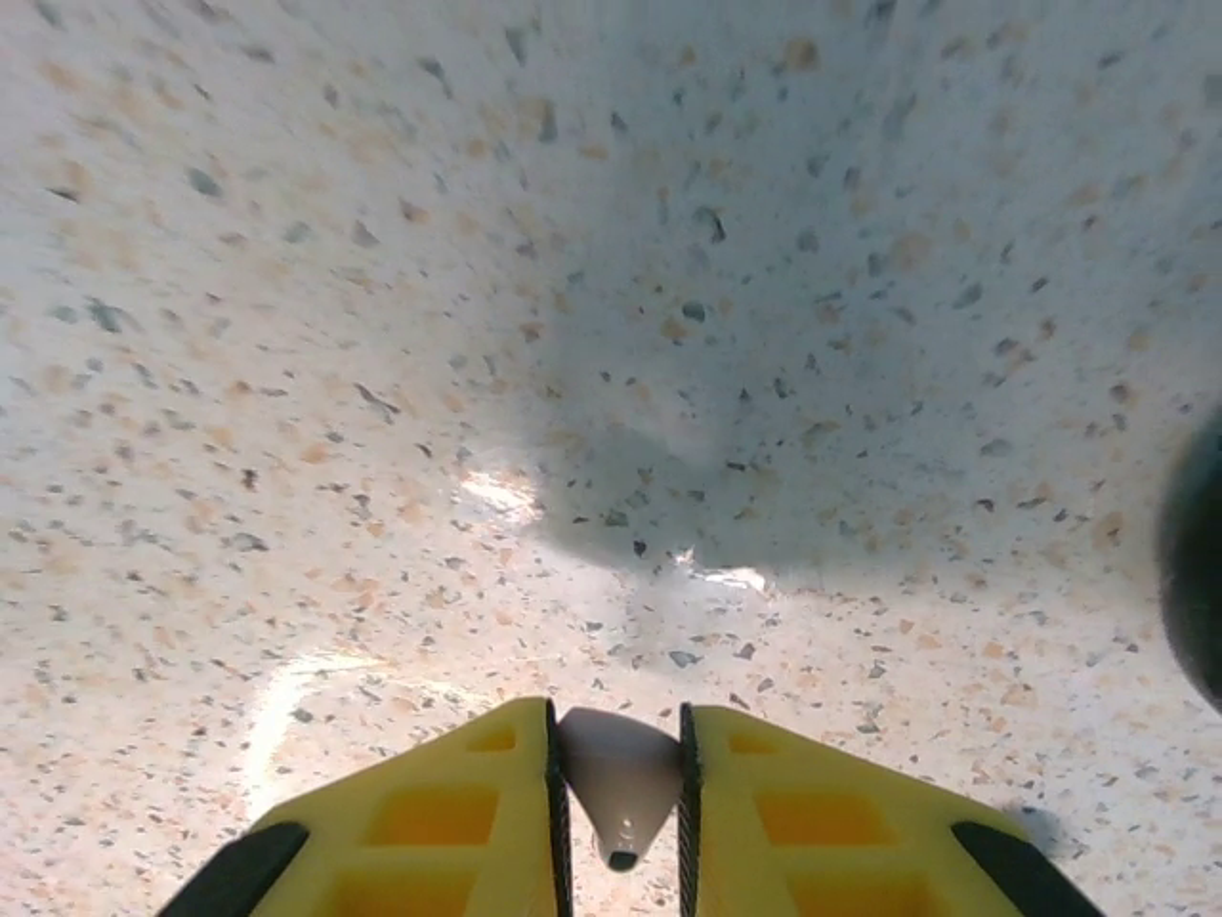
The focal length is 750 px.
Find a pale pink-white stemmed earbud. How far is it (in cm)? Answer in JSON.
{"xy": [621, 765], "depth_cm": 8.2}
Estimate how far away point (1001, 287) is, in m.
0.09
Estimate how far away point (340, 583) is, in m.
0.12
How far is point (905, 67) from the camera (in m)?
0.08
